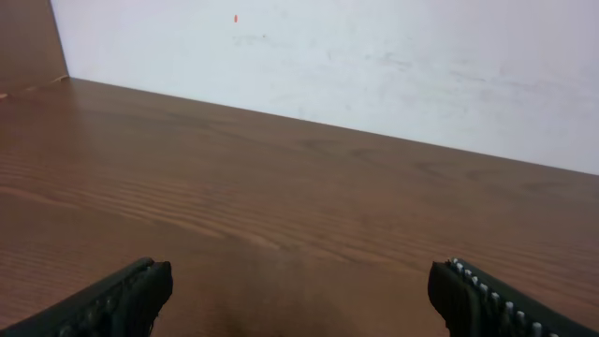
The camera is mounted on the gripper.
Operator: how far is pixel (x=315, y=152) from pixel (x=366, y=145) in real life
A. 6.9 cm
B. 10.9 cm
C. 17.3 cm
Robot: B.
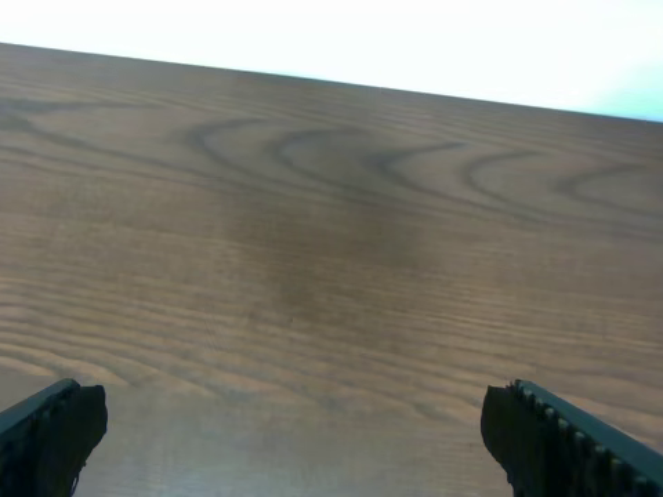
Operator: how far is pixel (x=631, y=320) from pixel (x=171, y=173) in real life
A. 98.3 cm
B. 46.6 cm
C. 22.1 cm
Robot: B.
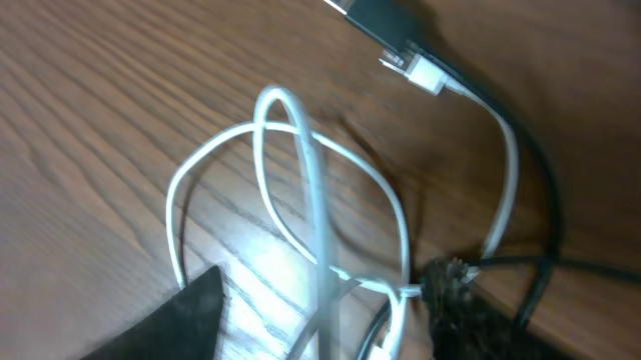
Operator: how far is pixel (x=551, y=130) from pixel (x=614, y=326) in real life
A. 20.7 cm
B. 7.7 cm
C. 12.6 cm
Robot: B.
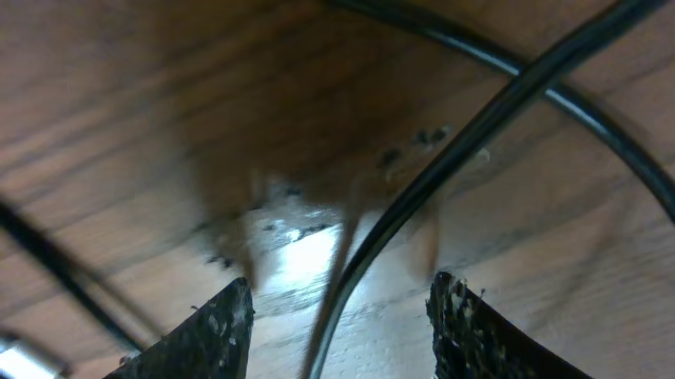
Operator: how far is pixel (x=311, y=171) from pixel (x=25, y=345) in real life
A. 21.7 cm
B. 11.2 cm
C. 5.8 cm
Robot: B.
